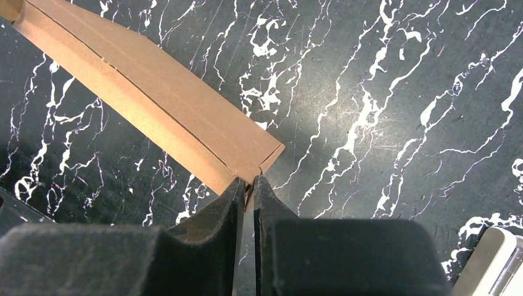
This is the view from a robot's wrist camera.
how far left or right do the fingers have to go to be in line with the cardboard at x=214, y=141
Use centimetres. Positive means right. -2.2
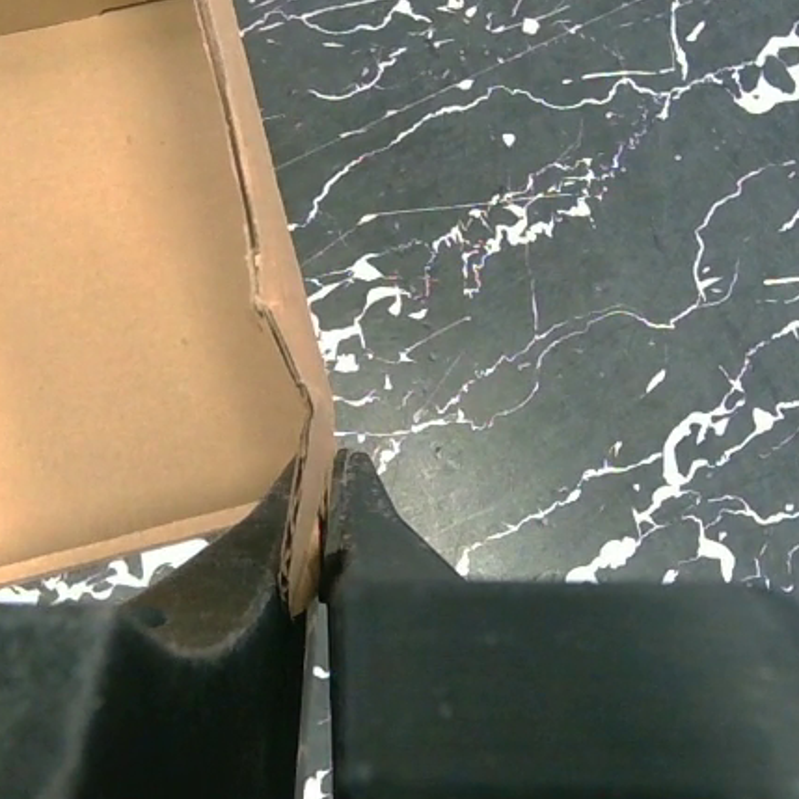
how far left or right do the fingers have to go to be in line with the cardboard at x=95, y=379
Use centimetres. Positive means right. -8.1
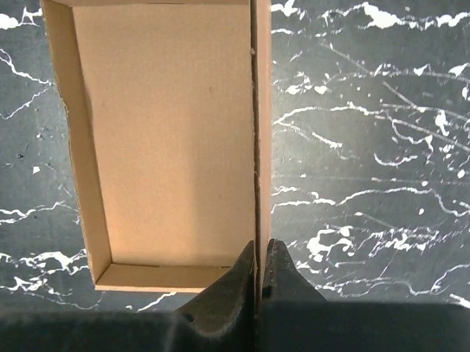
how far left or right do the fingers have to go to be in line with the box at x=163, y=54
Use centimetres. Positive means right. -7.3
